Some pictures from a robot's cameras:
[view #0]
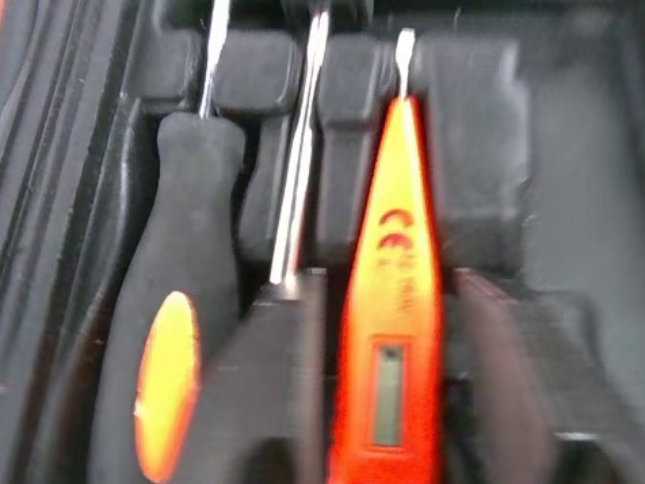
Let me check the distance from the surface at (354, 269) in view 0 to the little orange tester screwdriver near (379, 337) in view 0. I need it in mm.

15

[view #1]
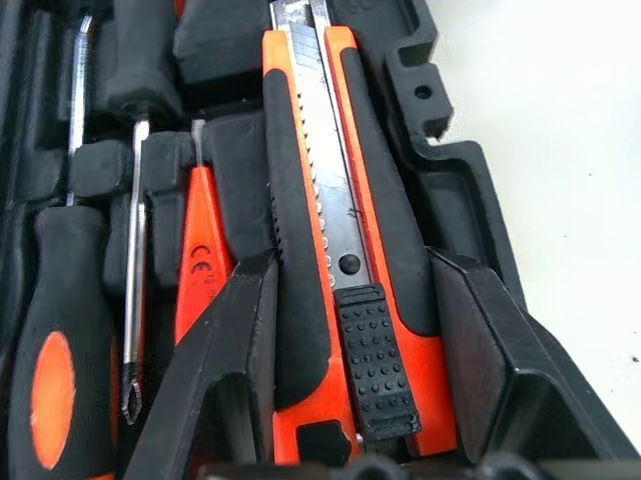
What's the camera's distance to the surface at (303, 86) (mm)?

122

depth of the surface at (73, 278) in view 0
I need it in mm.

99

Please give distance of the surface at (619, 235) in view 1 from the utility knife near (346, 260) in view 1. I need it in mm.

83

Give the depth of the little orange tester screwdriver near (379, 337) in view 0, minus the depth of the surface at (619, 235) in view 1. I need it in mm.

-27

